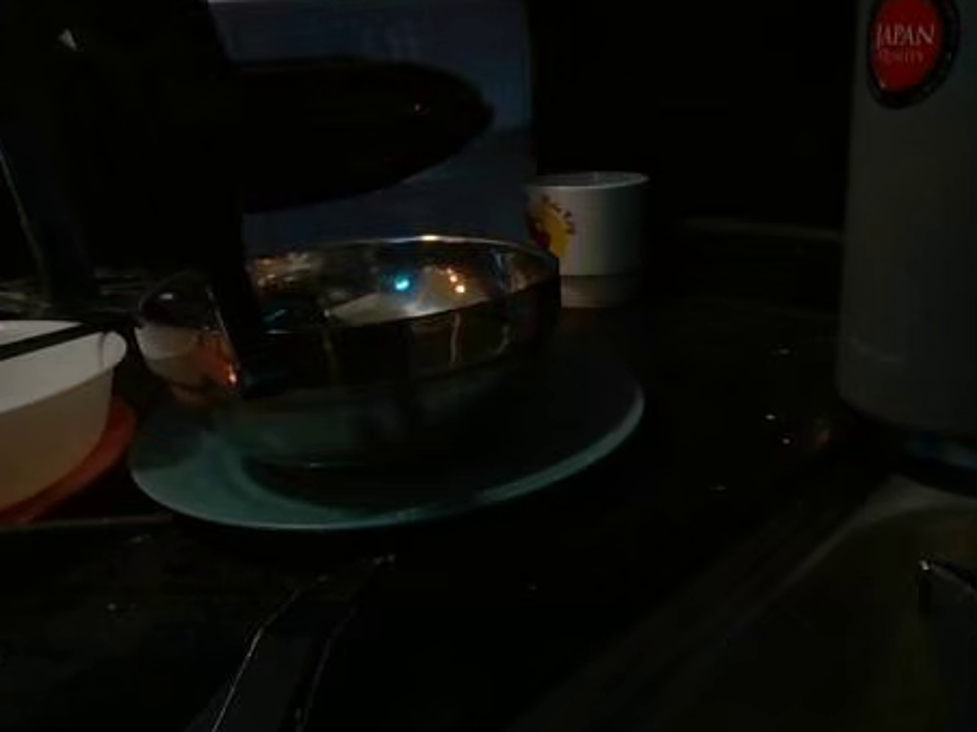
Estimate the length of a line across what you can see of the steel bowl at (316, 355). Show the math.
Actual span ≈ 14.7 cm
Opposite edges: (150, 366), (545, 342)
Span in pixels = sqrt((545 - 150)^2 + (366 - 342)^2) = 396 px
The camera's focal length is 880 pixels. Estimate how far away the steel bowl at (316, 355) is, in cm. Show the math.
Distance = focal length * actual span / span in pixels = 880 * 14.7 / 396 = 32.7 cm
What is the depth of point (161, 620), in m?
0.28
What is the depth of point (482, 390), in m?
0.34
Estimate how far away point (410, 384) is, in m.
0.32
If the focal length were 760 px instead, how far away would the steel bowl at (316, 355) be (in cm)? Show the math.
Distance = focal length * actual span / span in pixels = 760 * 14.7 / 396 = 28.2 cm
